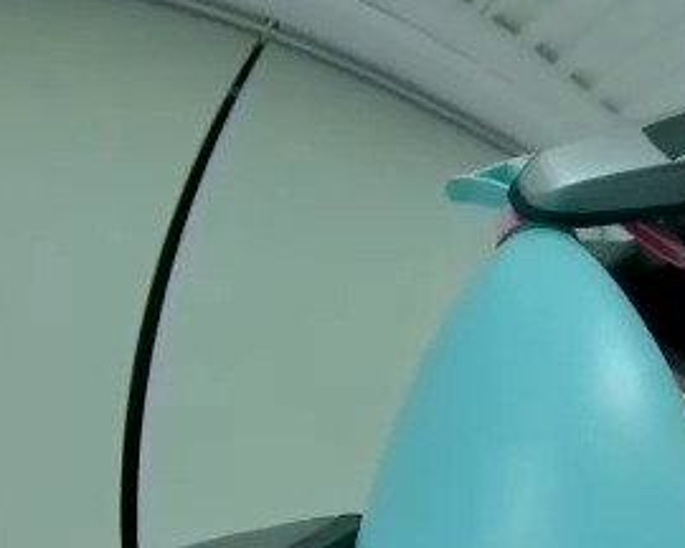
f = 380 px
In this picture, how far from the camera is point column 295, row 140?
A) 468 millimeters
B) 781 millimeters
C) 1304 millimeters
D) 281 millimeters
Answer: C
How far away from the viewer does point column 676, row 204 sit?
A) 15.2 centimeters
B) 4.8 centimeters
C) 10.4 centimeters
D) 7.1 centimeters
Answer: C
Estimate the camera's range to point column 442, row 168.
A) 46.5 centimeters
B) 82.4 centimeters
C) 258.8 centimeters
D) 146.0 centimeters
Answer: D
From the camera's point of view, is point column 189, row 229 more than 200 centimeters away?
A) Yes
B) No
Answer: B
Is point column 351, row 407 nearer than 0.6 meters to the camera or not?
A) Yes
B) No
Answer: B
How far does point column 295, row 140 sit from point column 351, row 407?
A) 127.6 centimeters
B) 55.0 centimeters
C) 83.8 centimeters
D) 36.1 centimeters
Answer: C
